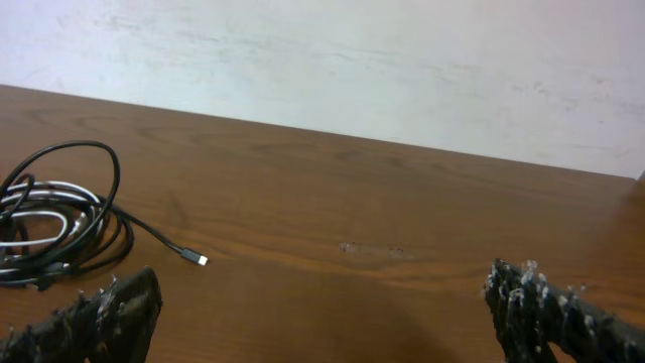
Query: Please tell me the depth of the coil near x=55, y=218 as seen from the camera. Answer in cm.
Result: 34.1
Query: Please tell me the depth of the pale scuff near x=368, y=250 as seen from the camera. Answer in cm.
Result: 35.7
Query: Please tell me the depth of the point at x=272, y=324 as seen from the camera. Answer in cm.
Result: 26.9
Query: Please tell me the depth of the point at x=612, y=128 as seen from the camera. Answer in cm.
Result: 56.6
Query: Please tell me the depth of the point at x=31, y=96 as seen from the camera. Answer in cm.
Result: 60.7
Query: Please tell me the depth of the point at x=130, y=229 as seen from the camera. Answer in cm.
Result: 33.7
